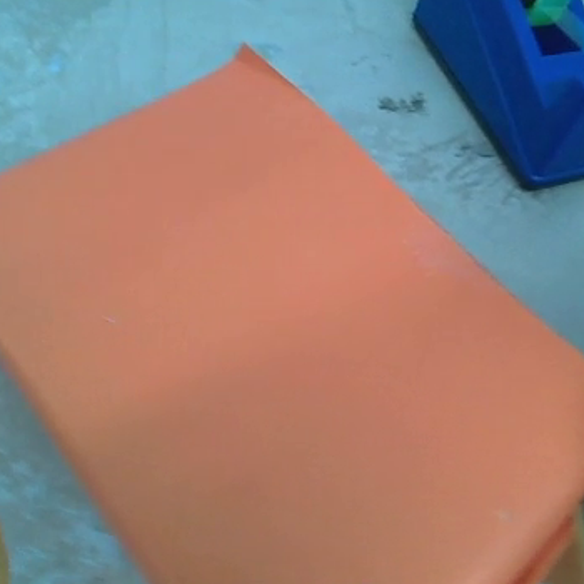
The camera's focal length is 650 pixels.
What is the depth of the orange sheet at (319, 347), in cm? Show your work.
Real span: about 14.4 cm
Edge pixels: (102, 508), (457, 247)
Span in the image = sqrt((457 - 102)^2 + (508 - 247)^2) = 441 px
Depth = focal length * real span / span in the image = 650 * 14.4 / 441 = 21.2 cm
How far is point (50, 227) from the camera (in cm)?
22.4
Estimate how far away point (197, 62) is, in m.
0.374
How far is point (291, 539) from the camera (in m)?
0.181
